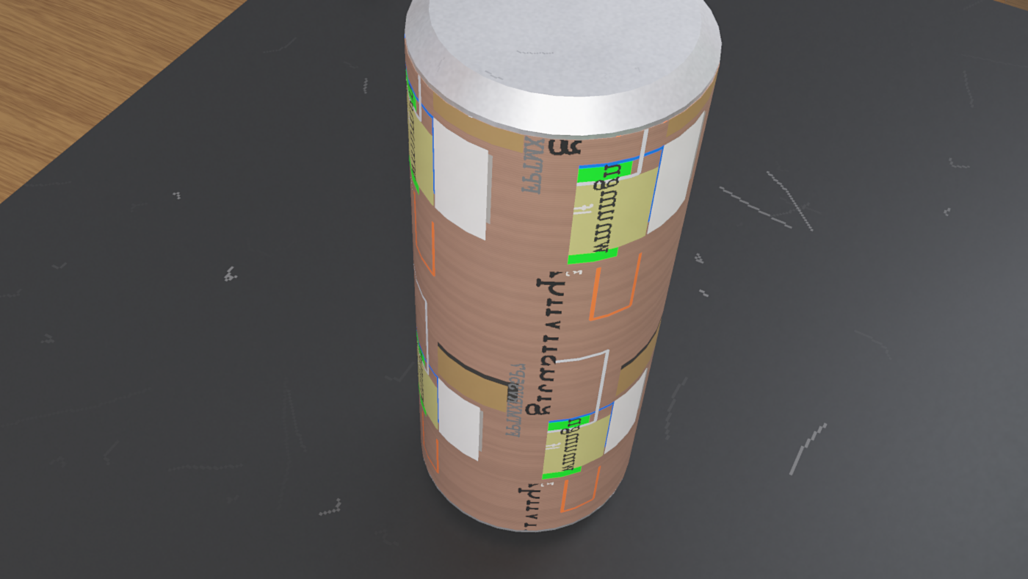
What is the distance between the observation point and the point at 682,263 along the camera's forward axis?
1.077ft

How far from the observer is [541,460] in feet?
0.787

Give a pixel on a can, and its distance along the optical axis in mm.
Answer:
(545, 236), 186 mm

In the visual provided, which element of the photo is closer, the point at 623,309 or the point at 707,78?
the point at 707,78

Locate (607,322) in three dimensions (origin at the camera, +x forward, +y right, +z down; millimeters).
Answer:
(207, 18, 6)

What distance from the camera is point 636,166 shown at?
17.7 cm

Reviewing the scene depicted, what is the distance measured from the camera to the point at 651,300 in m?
0.213

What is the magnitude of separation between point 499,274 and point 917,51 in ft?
0.871

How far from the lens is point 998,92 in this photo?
15.21 inches

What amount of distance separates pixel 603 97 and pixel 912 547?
161mm

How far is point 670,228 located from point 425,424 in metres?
0.088

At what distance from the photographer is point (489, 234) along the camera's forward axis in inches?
7.44

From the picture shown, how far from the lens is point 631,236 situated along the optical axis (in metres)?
0.191

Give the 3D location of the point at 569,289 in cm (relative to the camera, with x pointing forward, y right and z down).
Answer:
(19.7, 1.0, 0.0)

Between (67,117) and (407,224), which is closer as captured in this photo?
(407,224)

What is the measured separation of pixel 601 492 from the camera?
0.863 feet

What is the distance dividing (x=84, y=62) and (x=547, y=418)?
1.647m

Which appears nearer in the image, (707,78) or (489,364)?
(707,78)
